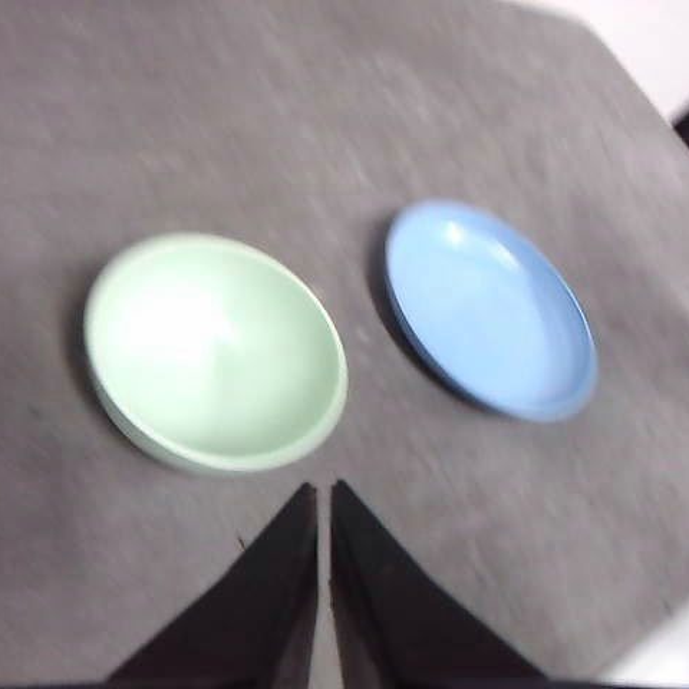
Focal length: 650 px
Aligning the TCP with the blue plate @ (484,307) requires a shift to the right.
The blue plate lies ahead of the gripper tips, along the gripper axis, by 408 mm.
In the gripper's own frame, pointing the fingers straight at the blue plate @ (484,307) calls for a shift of 130 mm right and 88 mm down.
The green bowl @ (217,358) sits 264 mm from the gripper's fingertips.
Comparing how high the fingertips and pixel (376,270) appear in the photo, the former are lower.
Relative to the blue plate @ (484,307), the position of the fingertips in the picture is lower.
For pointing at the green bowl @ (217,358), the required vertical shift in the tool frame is down.
